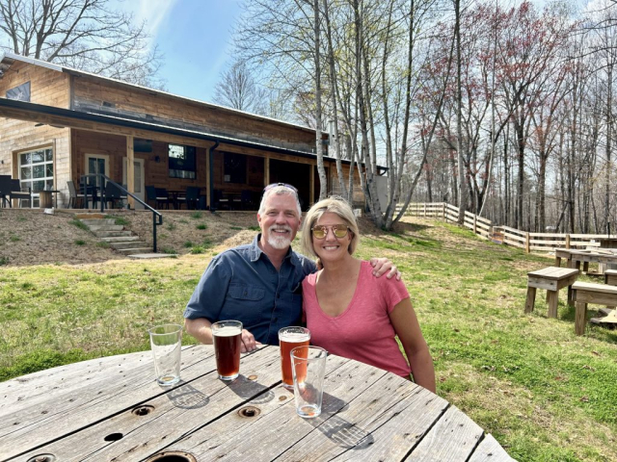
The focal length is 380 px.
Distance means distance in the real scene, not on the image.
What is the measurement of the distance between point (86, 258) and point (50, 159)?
26.3ft

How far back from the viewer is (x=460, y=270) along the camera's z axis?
9055mm

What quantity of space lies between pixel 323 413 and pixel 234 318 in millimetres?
1092

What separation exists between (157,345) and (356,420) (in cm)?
75

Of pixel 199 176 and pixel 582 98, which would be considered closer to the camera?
pixel 199 176

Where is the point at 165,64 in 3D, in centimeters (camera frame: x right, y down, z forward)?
(-897, -1048, 2364)

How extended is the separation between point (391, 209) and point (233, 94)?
21.9 m

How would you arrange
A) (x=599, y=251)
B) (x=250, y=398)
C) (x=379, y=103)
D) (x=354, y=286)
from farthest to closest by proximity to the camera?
(x=379, y=103) > (x=599, y=251) > (x=354, y=286) > (x=250, y=398)

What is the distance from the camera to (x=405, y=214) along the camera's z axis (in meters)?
25.8

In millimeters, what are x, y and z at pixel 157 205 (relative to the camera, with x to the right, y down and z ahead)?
(-5999, -1016, 15008)

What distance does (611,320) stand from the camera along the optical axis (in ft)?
15.6

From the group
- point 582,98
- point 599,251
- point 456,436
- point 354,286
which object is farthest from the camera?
point 582,98

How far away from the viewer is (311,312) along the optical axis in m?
2.05

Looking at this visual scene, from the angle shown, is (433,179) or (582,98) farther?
(433,179)

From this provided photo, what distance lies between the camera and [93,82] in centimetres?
1399

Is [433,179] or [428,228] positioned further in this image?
[433,179]

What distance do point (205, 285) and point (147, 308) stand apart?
11.4 ft

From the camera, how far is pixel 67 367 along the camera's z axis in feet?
5.11

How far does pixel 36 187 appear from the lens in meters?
14.2

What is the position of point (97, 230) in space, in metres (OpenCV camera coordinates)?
(-5.41, -0.01, 9.70)

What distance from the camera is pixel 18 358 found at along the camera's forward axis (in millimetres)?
3539

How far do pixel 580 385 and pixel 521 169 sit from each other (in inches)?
926

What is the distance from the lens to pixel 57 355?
11.9ft
